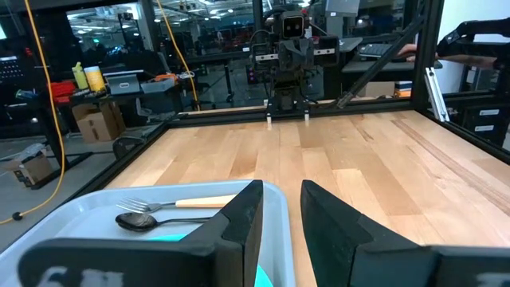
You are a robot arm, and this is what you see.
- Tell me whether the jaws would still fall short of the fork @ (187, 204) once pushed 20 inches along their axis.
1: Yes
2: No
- 2
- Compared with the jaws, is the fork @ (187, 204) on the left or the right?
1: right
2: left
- 2
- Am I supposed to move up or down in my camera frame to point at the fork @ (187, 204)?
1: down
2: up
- 1
